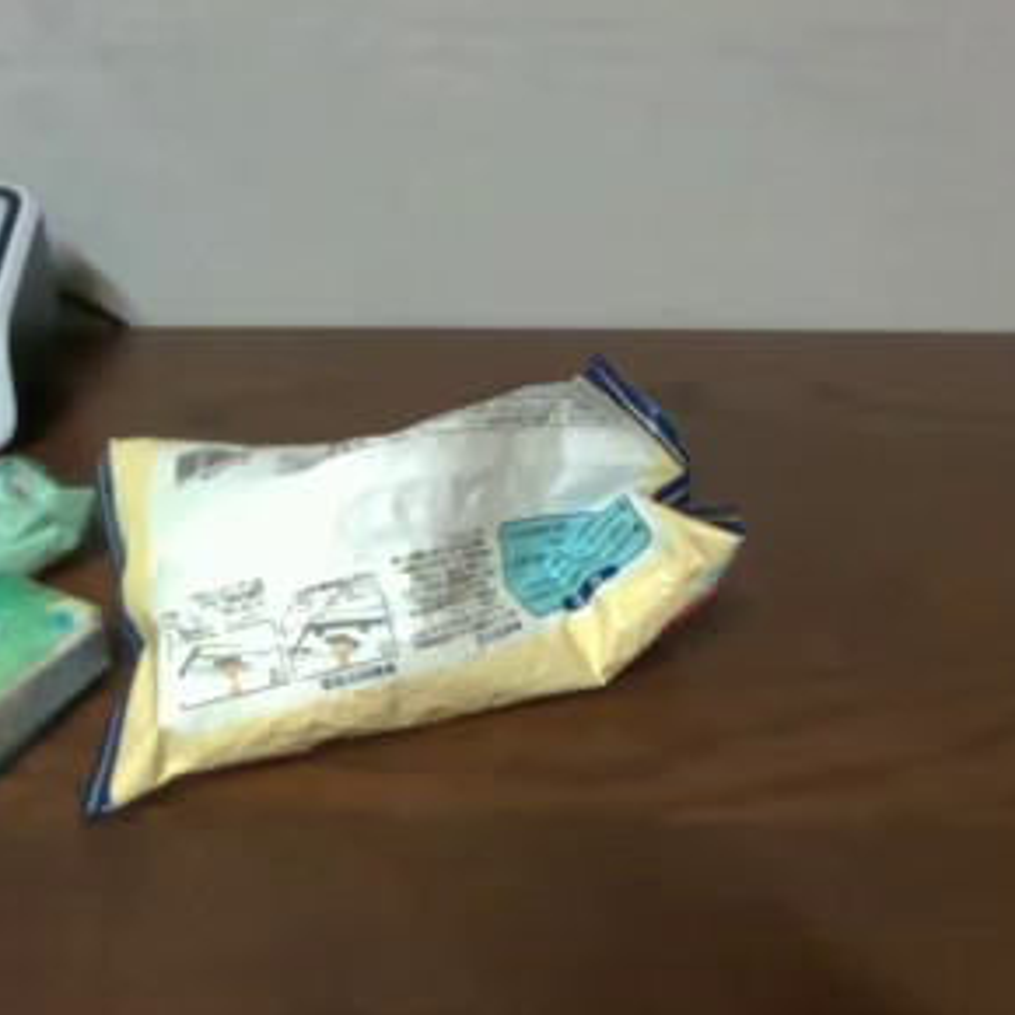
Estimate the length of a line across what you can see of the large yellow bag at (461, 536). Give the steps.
Actual size: about 17.9 cm
Opposite edges: (124, 623), (686, 478)
Size in the image = sqrt((686 - 124)^2 + (623 - 478)^2) = 580 px
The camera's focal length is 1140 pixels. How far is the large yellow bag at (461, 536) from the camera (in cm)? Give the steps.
Depth = focal length * actual size / size in the image = 1140 * 17.9 / 580 = 35.2 cm
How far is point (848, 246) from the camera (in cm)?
57.7
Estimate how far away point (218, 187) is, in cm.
56.9
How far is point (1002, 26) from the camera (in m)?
0.521
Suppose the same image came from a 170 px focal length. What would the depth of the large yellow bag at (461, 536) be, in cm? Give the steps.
Depth = focal length * actual size / size in the image = 170 * 17.9 / 580 = 5.2 cm
